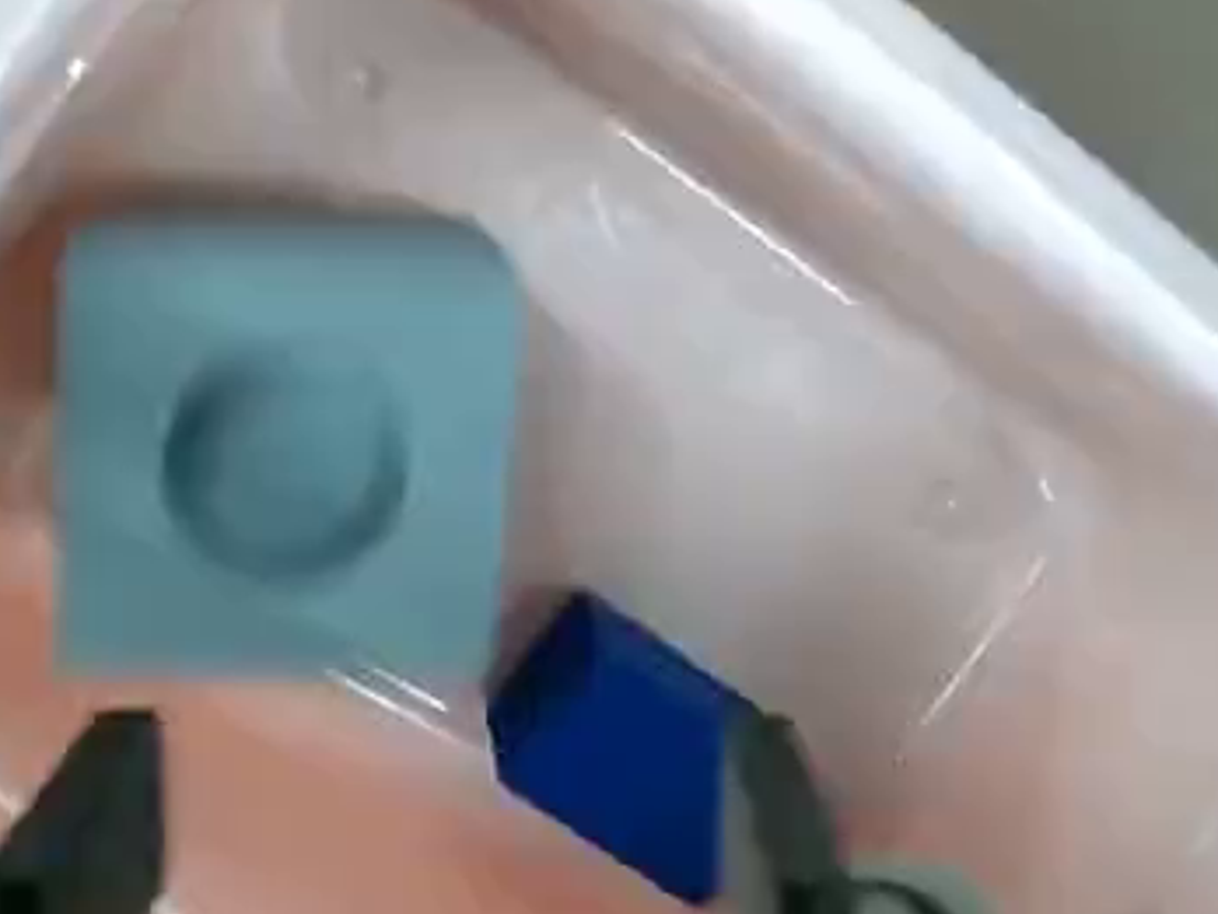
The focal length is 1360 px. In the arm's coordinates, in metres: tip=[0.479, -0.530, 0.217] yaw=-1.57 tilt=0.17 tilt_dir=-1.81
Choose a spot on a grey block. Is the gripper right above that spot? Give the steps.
Grey block: at (288, 449)
Going straight down, the gripper lands at: (382, 430)
Gap right in the image ≈ -0.022 m
Gap up in the image ≈ -0.004 m
Image right, in the arm's axes = (cos(yaw), sin(yaw)) = (cos(-1.57), sin(-1.57)) = (0.001, -1.000)
Image up, in the arm's axes = (-sin(yaw), cos(yaw)) = (1.000, 0.001)
Move = gap right × image right + gap up × image up = -0.022 × (0.001, -1.000) + (-0.004) × (1.000, 0.001) = (-0.004, 0.022) m
New position = tip + move = (0.479, -0.530) + (-0.004, 0.022) = (0.475, -0.508) m
Distance to move = √((-0.004)² + 0.022²) = 0.022 m
Lined up (within 0.02 m)? 0.022 ≥ 0.02, so no
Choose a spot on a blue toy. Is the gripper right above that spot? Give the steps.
Blue toy: at (621, 744)
Going straight down, the gripper lands at: (382, 430)
Gap right in the image ≈ 0.062 m
Gap up in the image ≈ -0.094 m
Image right, in the arm's axes = (cos(yaw), sin(yaw)) = (cos(-1.57), sin(-1.57)) = (0.001, -1.000)
Image up, in the arm's axes = (-sin(yaw), cos(yaw)) = (1.000, 0.001)
Move = gap right × image right + gap up × image up = 0.062 × (0.001, -1.000) + (-0.094) × (1.000, 0.001) = (-0.094, -0.062) m
New position = tip + move = (0.479, -0.530) + (-0.094, -0.062) = (0.385, -0.592) m
Distance to move = √((-0.094)² + (-0.062)²) = 0.113 m
Lined up (within 0.02 m)? 0.113 ≥ 0.02, so no
